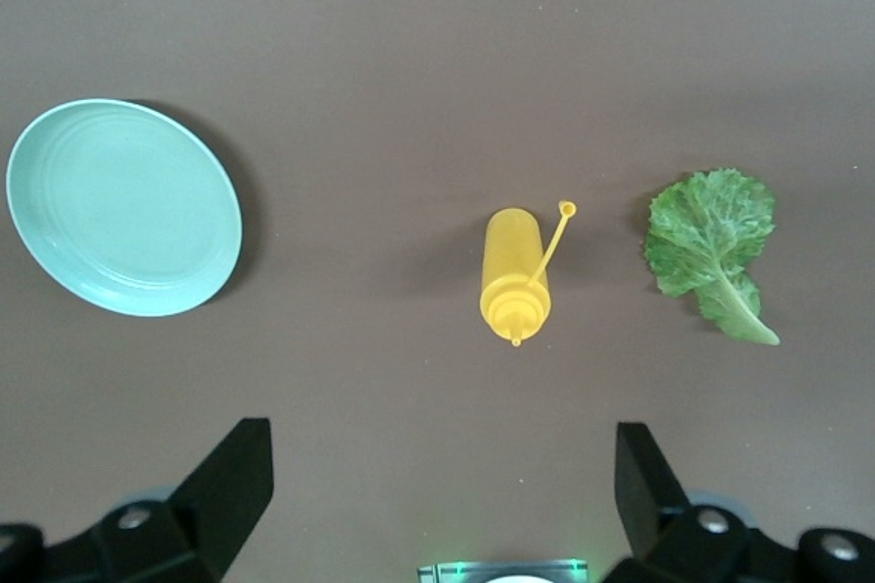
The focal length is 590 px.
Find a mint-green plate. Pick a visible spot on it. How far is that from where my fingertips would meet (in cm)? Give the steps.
Where the fingertips would meet: at (449, 435), depth: about 16.4 cm
Mint-green plate: at (123, 203), depth: about 51.6 cm
Ahead = object depth - fingertip depth = 51.6 - 16.4 = 35.2 cm
Right of the fingertips: about -31.3 cm
Down from the fingertips: about -7.6 cm
Distance = sqrt(ahead^2 + right^2 + down^2) = sqrt(35.2^2 + (-31.3)^2 + (-7.6)^2) = 47.7 cm
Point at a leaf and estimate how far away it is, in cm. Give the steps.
Position in the image: (712, 220)
Edge pixels: (708, 173), (713, 322)
Size in the image = sqrt((713 - 708)^2 + (322 - 173)^2) = 149 px
Physical size: about 13.7 cm
Distance = focal length * physical size / size in the image = 590 * 13.7 / 149 = 54.2 cm
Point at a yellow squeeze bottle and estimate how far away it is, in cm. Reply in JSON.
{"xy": [516, 302], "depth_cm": 38.1}
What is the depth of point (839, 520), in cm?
64.1
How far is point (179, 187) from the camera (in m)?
0.509
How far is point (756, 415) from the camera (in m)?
0.593
